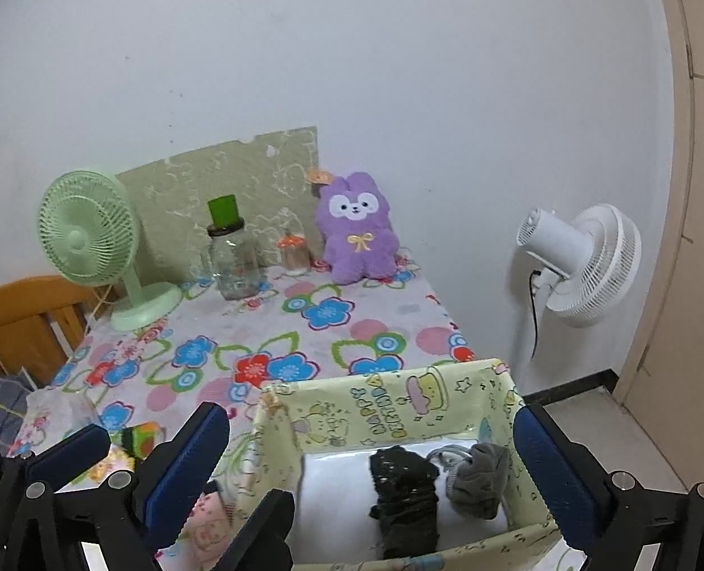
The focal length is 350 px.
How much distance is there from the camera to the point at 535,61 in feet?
1.94

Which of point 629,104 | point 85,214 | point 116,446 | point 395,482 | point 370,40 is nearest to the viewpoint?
point 395,482

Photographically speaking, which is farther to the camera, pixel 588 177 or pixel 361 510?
pixel 588 177

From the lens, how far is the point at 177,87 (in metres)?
0.56

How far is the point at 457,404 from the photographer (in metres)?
0.27

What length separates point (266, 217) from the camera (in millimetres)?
703

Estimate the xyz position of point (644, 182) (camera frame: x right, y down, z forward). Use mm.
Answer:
(871, -334, 734)

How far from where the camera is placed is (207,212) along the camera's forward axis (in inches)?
26.82

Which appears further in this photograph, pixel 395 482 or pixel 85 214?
pixel 85 214

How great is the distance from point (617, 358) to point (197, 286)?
1.44 metres

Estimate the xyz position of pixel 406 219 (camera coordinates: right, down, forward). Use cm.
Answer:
(11.8, -14.5, 74.0)

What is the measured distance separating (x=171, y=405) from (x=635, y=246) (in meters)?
0.82

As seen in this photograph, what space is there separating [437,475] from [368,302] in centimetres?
34.2

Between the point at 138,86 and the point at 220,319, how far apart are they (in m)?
0.53

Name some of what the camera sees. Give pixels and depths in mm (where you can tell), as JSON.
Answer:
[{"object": "box", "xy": [413, 418], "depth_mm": 271}, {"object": "wooden chair", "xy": [19, 328]}, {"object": "white standing fan", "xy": [581, 260], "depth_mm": 598}]

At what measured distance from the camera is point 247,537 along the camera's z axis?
0.07 m

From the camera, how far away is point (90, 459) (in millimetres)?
117

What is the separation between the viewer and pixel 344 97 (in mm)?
614
